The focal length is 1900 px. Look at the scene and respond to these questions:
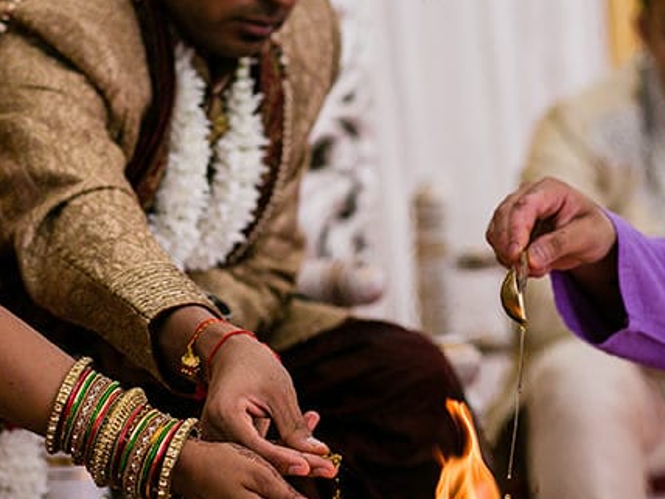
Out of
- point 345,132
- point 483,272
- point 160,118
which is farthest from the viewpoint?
point 483,272

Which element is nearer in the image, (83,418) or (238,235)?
(83,418)

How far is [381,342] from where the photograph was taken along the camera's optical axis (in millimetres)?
2594

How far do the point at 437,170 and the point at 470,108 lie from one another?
8.5 inches

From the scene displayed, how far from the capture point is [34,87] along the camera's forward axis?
2.41m

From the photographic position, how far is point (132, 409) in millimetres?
1724

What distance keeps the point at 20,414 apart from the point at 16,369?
0.14ft

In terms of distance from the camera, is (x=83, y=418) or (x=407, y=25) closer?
(x=83, y=418)

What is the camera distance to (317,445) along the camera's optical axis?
1717mm

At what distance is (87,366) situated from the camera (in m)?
1.75

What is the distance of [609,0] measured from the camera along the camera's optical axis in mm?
6066

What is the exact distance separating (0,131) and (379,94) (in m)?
3.29

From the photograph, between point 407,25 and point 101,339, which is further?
point 407,25

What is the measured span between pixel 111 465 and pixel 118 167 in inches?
27.9

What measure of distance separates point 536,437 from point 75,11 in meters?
1.70

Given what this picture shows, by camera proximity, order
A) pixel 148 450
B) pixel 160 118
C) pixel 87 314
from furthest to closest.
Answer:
1. pixel 160 118
2. pixel 87 314
3. pixel 148 450

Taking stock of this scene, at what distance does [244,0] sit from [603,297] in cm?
63

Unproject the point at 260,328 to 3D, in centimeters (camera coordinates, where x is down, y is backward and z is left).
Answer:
(11, -266, 10)

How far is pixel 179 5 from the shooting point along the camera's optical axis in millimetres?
2575

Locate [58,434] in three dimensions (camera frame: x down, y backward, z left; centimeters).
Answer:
(17, -172, 25)

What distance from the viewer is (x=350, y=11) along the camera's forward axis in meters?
3.23

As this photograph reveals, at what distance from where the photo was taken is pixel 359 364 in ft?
8.38

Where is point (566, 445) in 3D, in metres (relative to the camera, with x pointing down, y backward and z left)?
(0.38, -3.75, -0.46)
